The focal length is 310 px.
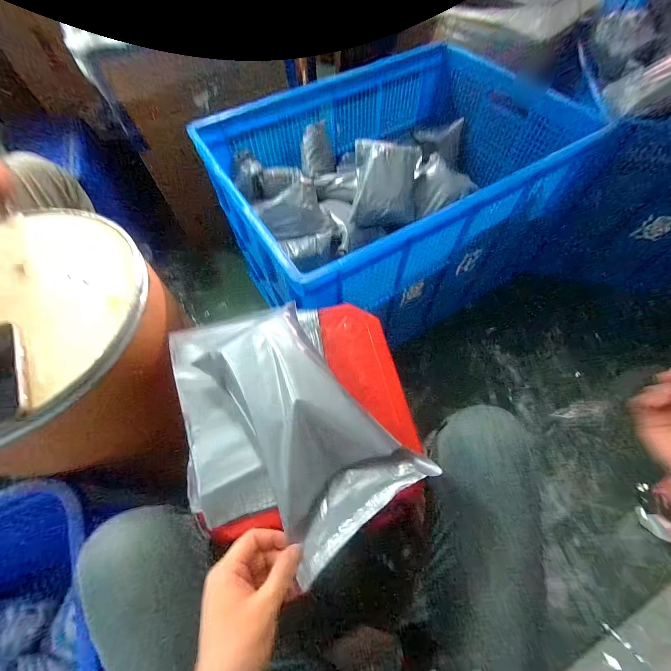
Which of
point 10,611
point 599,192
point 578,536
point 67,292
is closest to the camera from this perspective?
point 67,292

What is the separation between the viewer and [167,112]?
93.7 cm

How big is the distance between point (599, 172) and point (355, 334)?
881 millimetres

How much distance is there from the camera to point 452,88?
1.034 metres

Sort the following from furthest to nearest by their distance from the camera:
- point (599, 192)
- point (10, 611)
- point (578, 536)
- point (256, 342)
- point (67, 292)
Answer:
point (599, 192), point (578, 536), point (10, 611), point (67, 292), point (256, 342)

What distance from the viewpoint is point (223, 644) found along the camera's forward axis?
24.5 centimetres

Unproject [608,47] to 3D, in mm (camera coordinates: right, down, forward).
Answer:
(803, -847, 908)

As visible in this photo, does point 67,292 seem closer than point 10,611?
Yes

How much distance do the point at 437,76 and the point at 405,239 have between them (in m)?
0.844

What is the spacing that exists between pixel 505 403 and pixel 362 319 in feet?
2.244

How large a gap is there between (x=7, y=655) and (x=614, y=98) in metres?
1.838

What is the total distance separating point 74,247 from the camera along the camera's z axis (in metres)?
0.501

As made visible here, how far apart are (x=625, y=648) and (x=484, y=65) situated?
151.1 centimetres

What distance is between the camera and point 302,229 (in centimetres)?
69.6

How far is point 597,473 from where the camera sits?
0.817m

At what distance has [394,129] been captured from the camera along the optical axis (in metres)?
1.166

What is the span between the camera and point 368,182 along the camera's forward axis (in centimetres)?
68.8

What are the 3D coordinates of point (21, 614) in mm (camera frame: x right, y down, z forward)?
(-651, 580, 640)

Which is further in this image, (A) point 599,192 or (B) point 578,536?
(A) point 599,192

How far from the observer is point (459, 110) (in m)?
1.056

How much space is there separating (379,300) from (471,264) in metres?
0.365

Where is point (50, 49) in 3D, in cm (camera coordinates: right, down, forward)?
(-114.5, -115.0, 123.9)

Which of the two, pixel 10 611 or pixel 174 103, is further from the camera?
pixel 174 103
